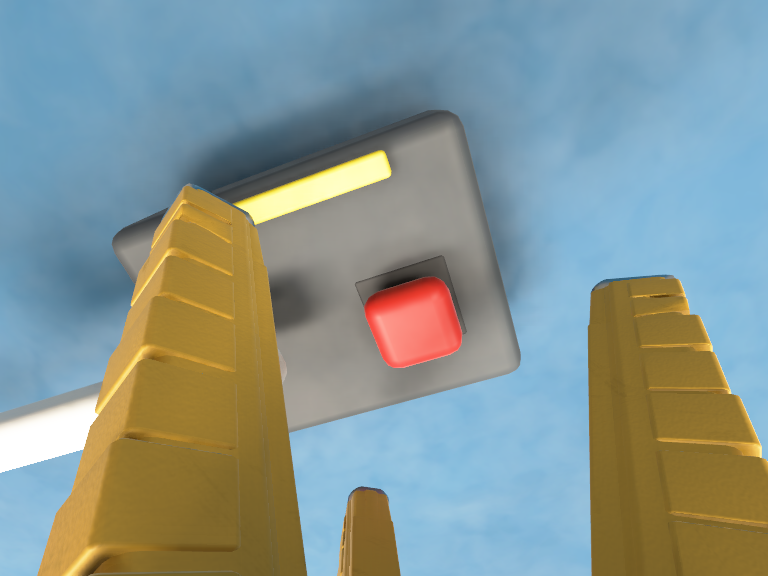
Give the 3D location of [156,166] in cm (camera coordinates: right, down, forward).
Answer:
(-11.4, -6.1, 20.4)

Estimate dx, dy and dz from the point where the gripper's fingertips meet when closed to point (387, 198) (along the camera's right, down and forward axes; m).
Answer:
(-0.005, -0.056, 0.021)

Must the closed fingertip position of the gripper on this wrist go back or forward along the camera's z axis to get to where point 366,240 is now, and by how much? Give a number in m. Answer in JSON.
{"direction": "forward", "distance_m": 0.027}

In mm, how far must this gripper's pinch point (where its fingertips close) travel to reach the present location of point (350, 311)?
47

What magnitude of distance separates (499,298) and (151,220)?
145 mm

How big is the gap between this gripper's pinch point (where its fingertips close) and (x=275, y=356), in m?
0.06

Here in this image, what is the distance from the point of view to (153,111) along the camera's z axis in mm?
194

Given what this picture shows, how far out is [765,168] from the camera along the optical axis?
201mm

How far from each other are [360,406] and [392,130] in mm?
123

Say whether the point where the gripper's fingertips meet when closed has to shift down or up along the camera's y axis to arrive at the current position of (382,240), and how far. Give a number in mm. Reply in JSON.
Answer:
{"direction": "up", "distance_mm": 41}

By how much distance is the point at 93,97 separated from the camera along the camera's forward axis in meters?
0.19

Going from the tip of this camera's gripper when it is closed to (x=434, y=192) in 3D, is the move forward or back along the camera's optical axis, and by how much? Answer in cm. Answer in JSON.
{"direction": "forward", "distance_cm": 1.9}

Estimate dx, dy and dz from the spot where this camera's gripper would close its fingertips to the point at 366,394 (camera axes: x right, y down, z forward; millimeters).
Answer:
(-15, 28, 58)

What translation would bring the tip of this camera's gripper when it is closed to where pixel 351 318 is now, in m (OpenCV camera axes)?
(-0.020, -0.009, 0.042)

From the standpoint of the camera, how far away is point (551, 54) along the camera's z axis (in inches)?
7.18

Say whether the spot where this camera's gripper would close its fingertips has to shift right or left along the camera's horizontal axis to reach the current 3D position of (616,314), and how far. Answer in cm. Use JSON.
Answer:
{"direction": "right", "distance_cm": 5.2}

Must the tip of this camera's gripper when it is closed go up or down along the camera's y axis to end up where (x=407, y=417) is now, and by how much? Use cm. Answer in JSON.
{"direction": "down", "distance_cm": 6.2}

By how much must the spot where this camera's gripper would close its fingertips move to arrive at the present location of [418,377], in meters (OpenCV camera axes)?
(0.009, 0.019, 0.054)

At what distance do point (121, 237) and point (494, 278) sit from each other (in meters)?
0.15

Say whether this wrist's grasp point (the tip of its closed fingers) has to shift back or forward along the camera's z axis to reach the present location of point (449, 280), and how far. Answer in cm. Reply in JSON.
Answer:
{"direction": "forward", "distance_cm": 3.4}
